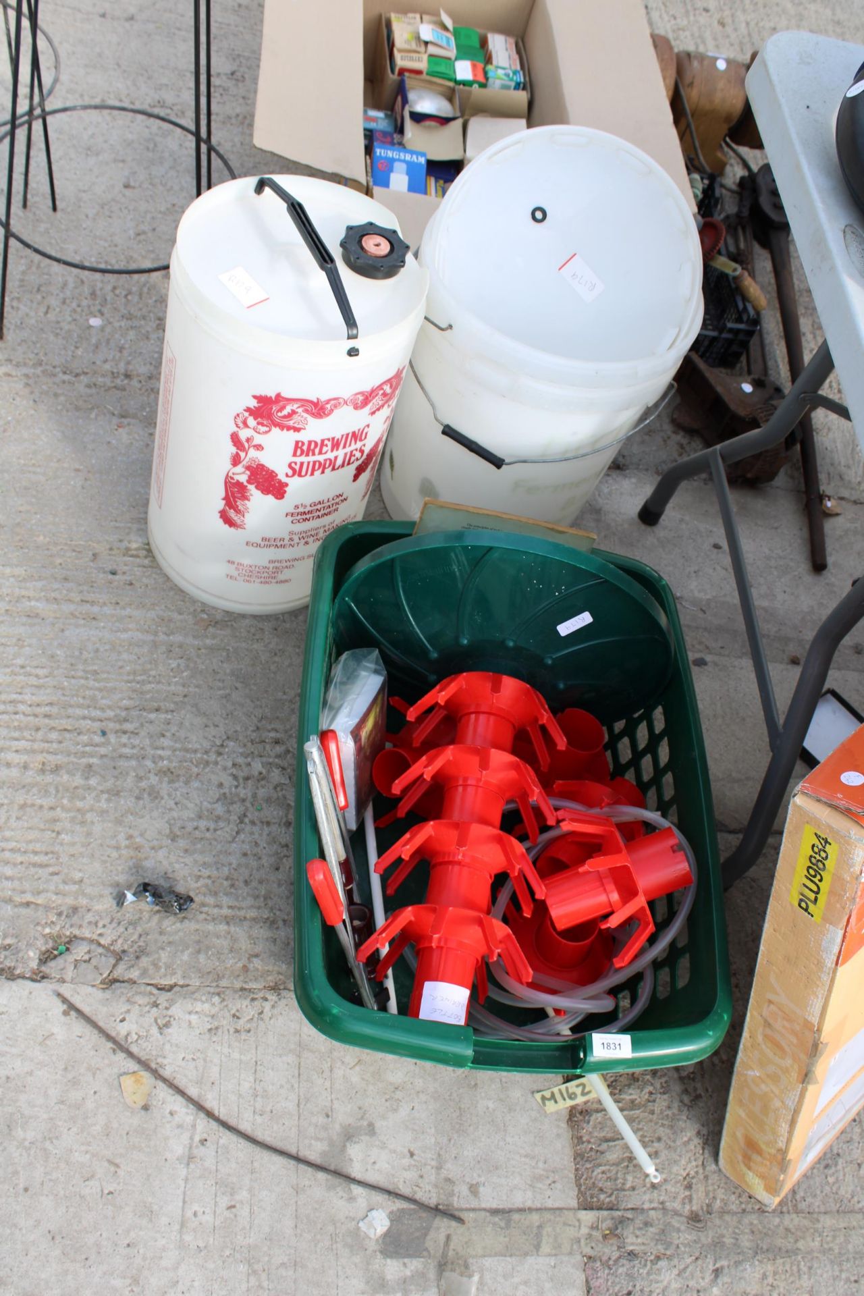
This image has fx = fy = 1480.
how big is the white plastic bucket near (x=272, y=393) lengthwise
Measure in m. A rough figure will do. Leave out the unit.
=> 0.4
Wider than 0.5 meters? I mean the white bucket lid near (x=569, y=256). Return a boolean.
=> False
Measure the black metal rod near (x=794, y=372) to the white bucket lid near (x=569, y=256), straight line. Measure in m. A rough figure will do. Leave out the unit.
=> 0.5
